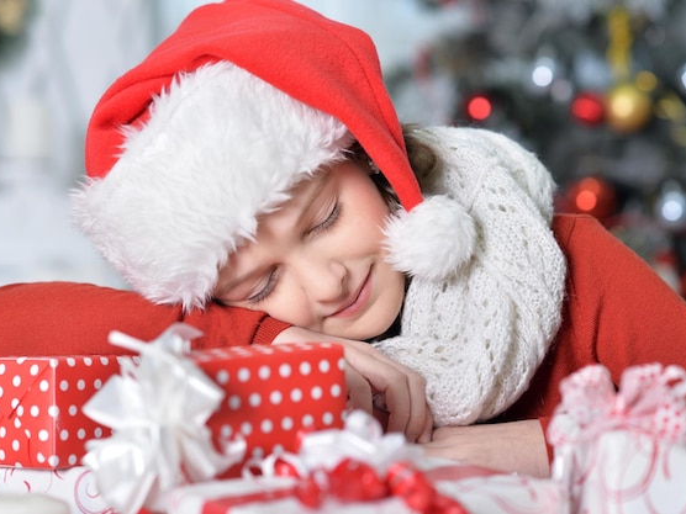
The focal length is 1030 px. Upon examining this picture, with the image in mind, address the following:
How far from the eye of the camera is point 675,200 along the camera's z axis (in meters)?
2.49

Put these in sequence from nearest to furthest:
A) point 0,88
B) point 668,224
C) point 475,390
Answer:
point 475,390 → point 668,224 → point 0,88

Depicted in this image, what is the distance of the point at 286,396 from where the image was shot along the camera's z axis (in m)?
0.74

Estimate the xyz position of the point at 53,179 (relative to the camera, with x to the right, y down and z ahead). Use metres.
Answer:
(-0.91, -0.24, 3.24)

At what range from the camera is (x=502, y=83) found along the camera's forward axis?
2618mm

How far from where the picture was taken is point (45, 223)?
10.1 ft

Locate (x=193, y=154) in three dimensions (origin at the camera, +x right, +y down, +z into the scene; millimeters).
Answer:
(-139, -95, 955)

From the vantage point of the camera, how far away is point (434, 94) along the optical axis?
110 inches

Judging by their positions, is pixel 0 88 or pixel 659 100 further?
pixel 0 88

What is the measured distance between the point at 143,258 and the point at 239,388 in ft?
1.06

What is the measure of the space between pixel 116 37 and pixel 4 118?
0.44 meters

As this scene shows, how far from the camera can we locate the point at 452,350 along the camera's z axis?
1.07m

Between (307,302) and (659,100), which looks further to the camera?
(659,100)

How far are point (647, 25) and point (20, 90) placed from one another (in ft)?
6.29

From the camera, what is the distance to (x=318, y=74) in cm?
101

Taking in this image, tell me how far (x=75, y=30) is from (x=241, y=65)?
2.45 meters

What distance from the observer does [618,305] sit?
3.74ft

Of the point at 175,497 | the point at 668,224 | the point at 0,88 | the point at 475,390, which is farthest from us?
the point at 0,88

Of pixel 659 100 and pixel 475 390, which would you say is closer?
pixel 475 390

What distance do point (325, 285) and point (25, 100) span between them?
7.78 ft

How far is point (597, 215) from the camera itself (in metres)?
2.56

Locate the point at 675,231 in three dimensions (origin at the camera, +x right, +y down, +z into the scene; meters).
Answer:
(0.84, -0.07, 2.62)

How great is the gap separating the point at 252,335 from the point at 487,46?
1.87m
